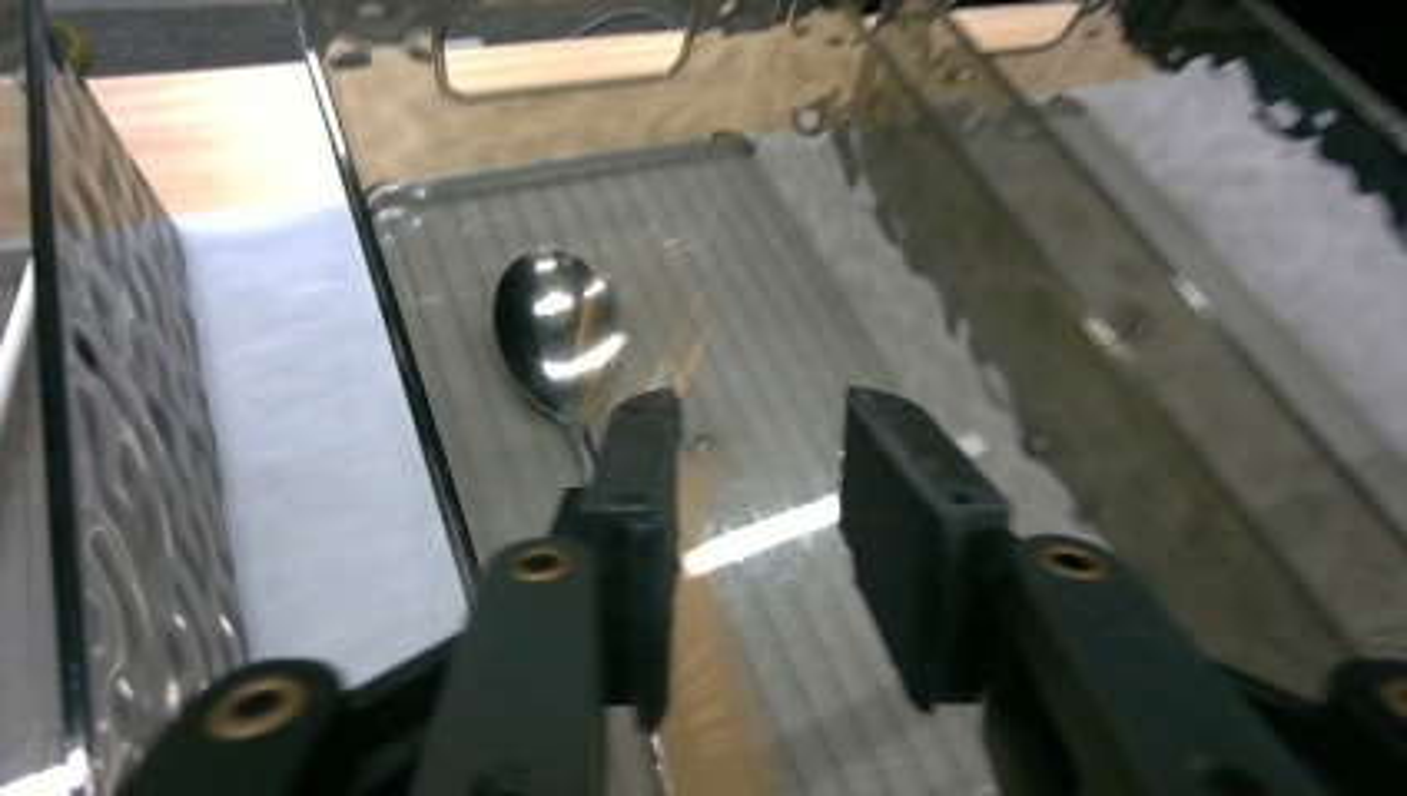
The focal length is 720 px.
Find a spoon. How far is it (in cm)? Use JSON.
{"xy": [559, 333], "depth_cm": 21.6}
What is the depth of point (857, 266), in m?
0.254
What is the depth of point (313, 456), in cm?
19.5
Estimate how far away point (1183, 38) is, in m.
0.307
